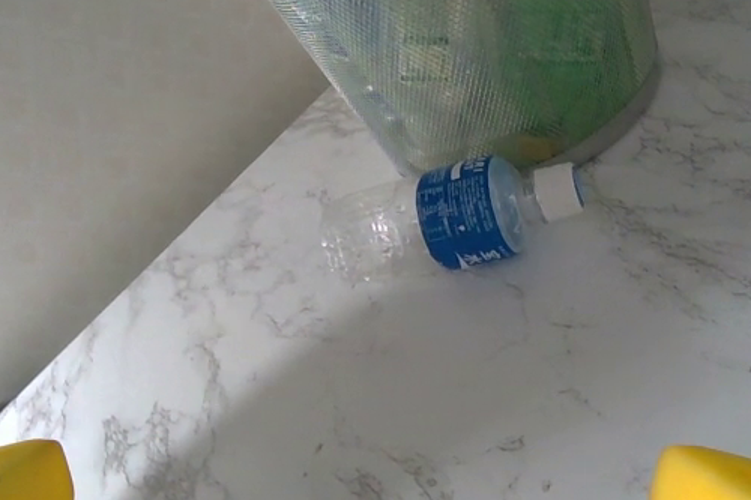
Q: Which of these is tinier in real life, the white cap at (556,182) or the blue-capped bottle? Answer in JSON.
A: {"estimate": "white cap"}
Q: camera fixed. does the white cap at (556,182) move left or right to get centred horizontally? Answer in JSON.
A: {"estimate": "left"}
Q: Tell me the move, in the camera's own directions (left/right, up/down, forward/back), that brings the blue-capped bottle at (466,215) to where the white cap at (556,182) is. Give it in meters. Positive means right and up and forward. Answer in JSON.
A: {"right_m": 0.049, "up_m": 0.018, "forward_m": -0.008}
